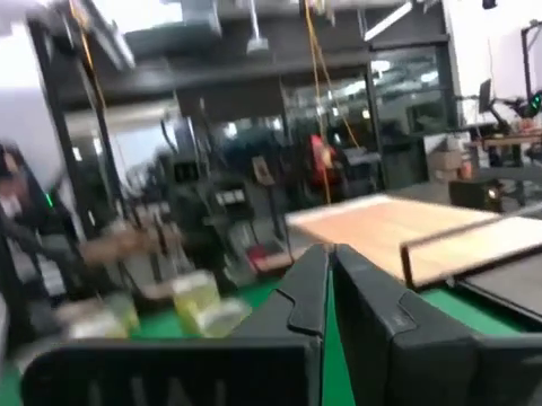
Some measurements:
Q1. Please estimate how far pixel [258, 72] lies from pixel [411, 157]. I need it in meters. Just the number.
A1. 2.278

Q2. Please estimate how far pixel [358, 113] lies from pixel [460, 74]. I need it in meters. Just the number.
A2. 1.345

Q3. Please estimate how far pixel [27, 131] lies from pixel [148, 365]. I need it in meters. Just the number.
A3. 3.185

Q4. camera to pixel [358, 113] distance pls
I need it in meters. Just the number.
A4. 4.572

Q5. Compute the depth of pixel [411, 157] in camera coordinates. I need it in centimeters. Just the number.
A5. 477.8

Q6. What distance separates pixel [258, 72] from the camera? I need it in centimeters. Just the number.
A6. 424.6

